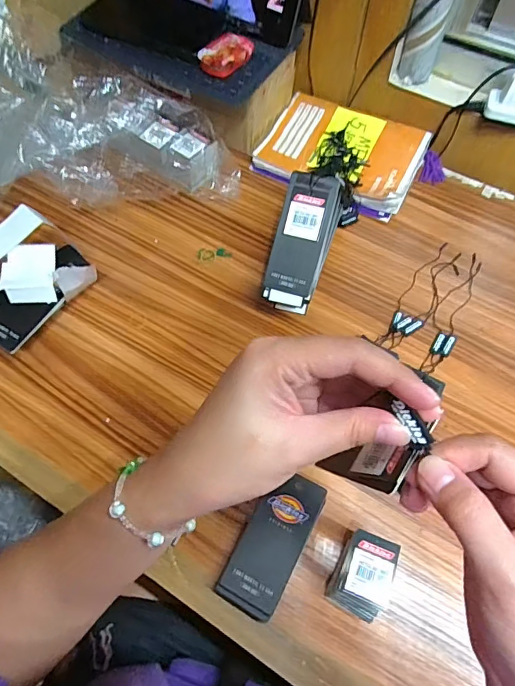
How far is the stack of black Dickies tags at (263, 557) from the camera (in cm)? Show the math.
Edge pixels: (304, 477), (239, 609)
Actual size ~ 12.8 cm
Size in pixels = sqrt((304 - 239)**2 + (609 - 477)**2) = 147 px
Focal length ~ 440 px
Distance = focal length * actual size / size in pixels = 440 * 12.8 / 147 = 38.3 cm
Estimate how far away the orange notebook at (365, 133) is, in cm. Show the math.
Edge pixels: (273, 126), (414, 178)
Actual size ~ 20.5 cm
Size in pixels = sqrt((414 - 273)**2 + (178 - 126)**2) = 150 px
Distance = focal length * actual size / size in pixels = 440 * 20.5 / 150 = 60.1 cm
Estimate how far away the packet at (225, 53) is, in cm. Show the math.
Edge pixels: (203, 72), (249, 38)
Actual size ~ 6.7 cm
Size in pixels = sqrt((249 - 203)**2 + (72 - 38)**2) = 57 px
Distance = focal length * actual size / size in pixels = 440 * 6.7 / 57 = 51.7 cm
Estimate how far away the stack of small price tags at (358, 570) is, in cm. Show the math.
Edge pixels: (382, 538), (347, 612)
Actual size ~ 6.9 cm
Size in pixels = sqrt((382 - 347)**2 + (612 - 538)**2) = 82 px
Distance = focal length * actual size / size in pixels = 440 * 6.9 / 82 = 37.0 cm
